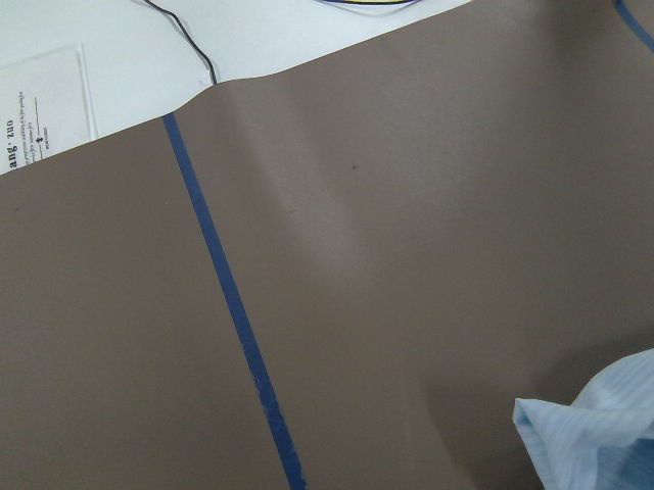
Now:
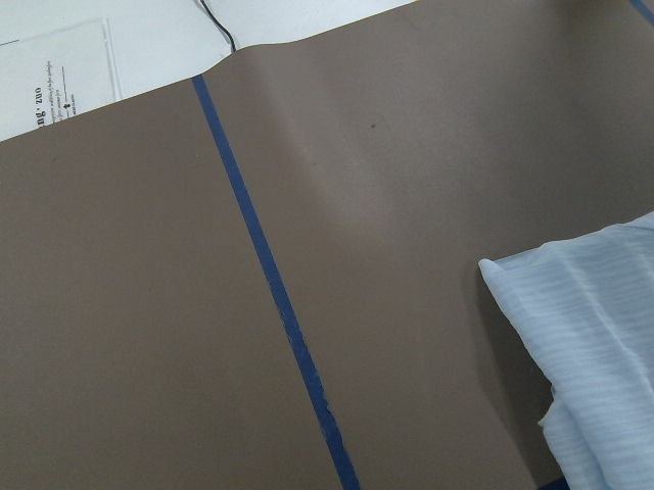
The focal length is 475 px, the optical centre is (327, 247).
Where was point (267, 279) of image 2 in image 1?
[240, 341]
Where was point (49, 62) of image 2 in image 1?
[21, 93]
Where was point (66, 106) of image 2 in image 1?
[39, 140]
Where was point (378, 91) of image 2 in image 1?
[360, 128]
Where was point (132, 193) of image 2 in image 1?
[97, 246]
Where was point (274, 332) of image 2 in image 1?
[248, 401]
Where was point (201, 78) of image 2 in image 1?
[172, 116]
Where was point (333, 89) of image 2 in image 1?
[312, 127]
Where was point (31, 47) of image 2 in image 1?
[3, 77]
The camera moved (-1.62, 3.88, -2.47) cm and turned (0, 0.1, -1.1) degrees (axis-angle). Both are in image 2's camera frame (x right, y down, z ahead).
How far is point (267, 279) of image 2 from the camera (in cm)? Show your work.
Match in image 1: (240, 341)
Lens distortion: small
Without the rotation = (240, 341) rotated by (0, -0.1, 1.1) degrees = (237, 339)
Disparity in y = 339 - 279 = 60 px
Pixels from centre = 339 - 247 = 92 px
Depth = (focal length * move down - pixels from centre * move ahead) / disparity = (475 * 3.88 - 92 * (-2.47)) / 60 = (1843 - (-227.24)) / 60 = 2070.24 / 60 = 34.5 cm
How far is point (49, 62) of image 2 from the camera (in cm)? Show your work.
Match in image 1: (21, 93)
Lens distortion: small
Without the rotation = (21, 93) rotated by (0, -0.1, 1.1) degrees = (23, 87)
Disparity in x = 23 - 49 = -26 px
Pixels from centre = 23 - 327 = -304 px
Depth = (focal length * move right - pixels from centre * move ahead) / disparity = (475 * (-1.62) - (-304) * (-2.47)) / (-26) = (-769.5 - 750.88) / (-26) = -1520.38 / (-26) = 58.5 cm
